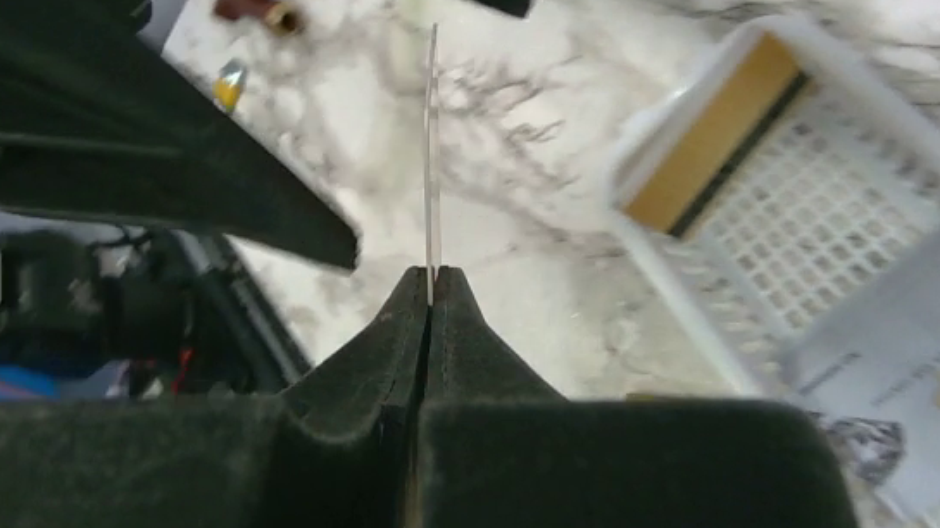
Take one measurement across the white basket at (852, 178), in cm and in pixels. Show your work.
Actual size ≈ 10.9 cm
Edge pixels: (659, 291), (907, 104)
Size in pixels = √((907 - 659)² + (291 - 104)²) = 311 px
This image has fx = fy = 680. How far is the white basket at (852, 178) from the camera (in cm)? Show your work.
Depth = focal length · actual size / size in pixels = 680 · 10.9 / 311 = 23.8 cm
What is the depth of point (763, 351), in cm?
27.4
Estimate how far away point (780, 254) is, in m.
0.277
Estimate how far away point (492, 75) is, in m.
0.387
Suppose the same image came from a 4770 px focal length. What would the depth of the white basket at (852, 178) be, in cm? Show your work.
Depth = focal length · actual size / size in pixels = 4770 · 10.9 / 311 = 167.2 cm
